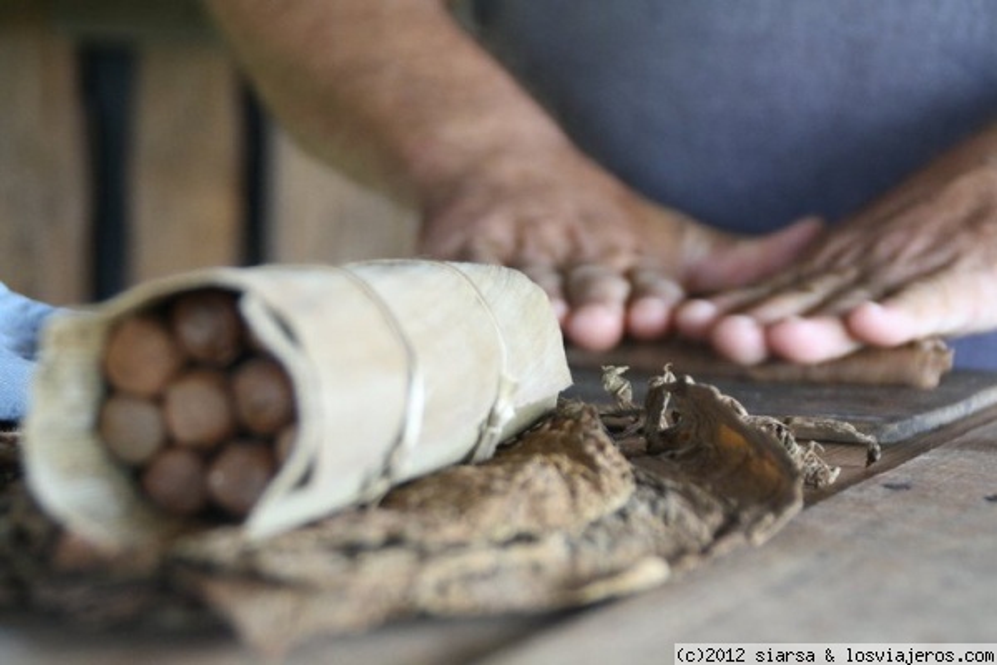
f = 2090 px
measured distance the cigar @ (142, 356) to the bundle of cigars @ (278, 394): 3 centimeters.
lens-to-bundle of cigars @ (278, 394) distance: 47 centimeters.
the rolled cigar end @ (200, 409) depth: 48 centimeters.
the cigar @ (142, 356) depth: 48 centimeters.
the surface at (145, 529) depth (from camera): 48 centimeters.
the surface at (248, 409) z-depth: 48 centimeters.
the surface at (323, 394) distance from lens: 47 centimeters.
